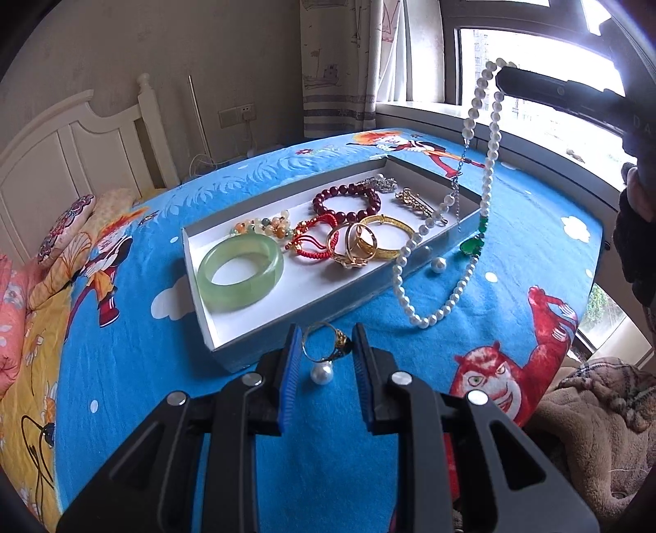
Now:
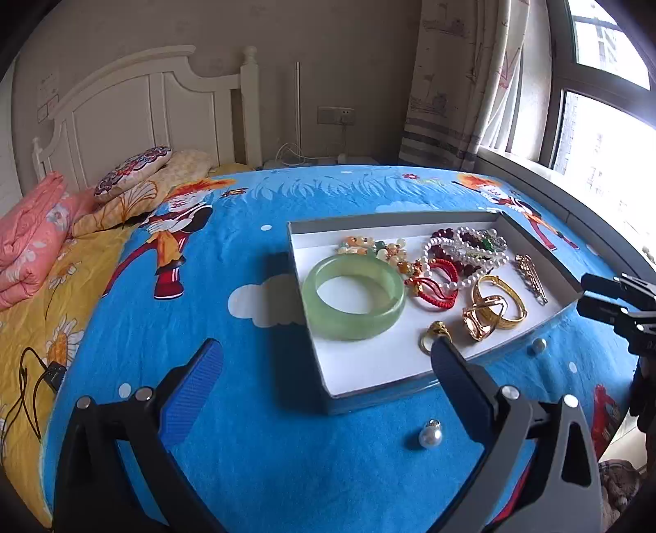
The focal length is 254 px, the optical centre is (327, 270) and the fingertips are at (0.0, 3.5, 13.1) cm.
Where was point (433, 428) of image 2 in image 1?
[320, 364]
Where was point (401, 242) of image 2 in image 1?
[284, 213]
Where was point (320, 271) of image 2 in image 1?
[208, 260]
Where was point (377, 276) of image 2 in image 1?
[259, 248]
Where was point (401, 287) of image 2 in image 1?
[275, 250]
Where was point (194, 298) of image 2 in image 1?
[127, 315]
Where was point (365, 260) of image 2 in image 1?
[246, 238]
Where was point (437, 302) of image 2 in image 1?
[318, 255]
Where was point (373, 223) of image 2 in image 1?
[257, 205]
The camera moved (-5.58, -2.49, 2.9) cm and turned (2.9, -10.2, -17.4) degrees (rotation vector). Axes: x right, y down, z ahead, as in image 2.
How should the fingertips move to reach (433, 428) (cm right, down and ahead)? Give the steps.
Match in image 1: (320, 364)
Lens distortion: too large to triangulate
Estimated depth ≈ 11.2 cm
Right of the camera ≈ 5.9 cm
Down from the camera ≈ 8.8 cm
From the fingertips = (right, down, depth) - fingertips = (5.9, 8.8, 11.2) - (0.0, 3.5, 13.1) = (5.9, 5.3, -1.9) cm
Between the fingers? no
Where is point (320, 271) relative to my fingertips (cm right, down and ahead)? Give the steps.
Match in image 1: (208, 260)
Lens distortion: too large to triangulate
Estimated depth ≈ 19.7 cm
Right of the camera = (x - centre x) * depth / focal length = (320 - 327) * 19.7 / 254 = -0.5 cm
Down from the camera = (y - centre y) * depth / focal length = (271 - 270) * 19.7 / 254 = 0.1 cm
From the fingertips = (right, down, depth) - fingertips = (-0.5, 0.1, 19.7) - (0.0, 3.5, 13.1) = (-0.5, -3.4, 6.6) cm
Between the fingers? no
